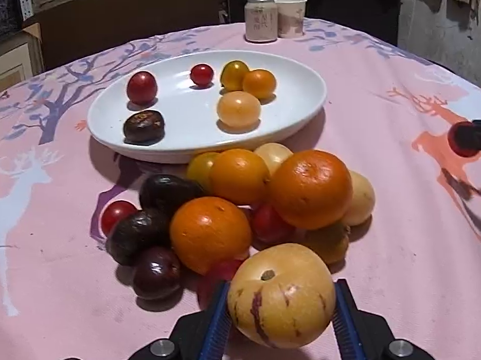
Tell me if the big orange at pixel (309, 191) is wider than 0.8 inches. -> yes
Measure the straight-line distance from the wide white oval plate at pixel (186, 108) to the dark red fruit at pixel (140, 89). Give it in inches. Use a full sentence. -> The distance from the wide white oval plate at pixel (186, 108) to the dark red fruit at pixel (140, 89) is 2.3 inches.
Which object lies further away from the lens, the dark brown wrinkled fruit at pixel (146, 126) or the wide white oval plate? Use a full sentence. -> Seen from the camera, of the dark brown wrinkled fruit at pixel (146, 126) and the wide white oval plate the further one is the wide white oval plate.
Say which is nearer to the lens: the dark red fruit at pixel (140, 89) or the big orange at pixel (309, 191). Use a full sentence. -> Of the dark red fruit at pixel (140, 89) and the big orange at pixel (309, 191), the camera is closer to the big orange.
